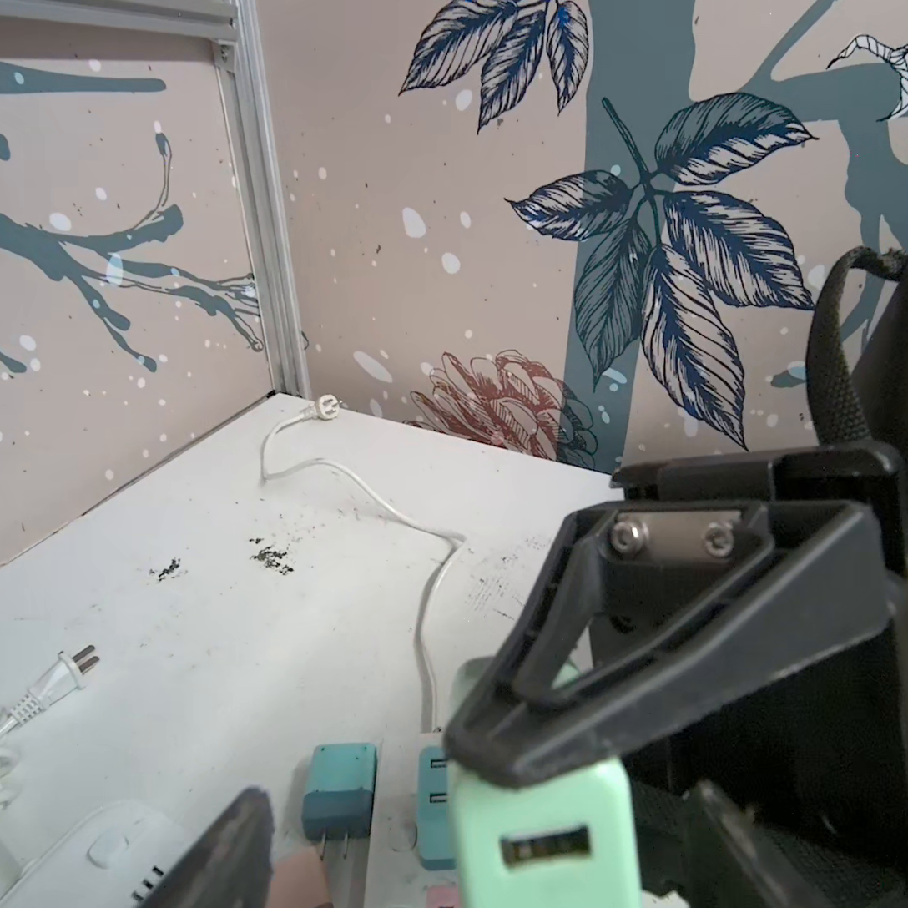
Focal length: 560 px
pixel of the teal plug:
<341, 785>
mint plug pixel:
<543, 875>
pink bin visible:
No
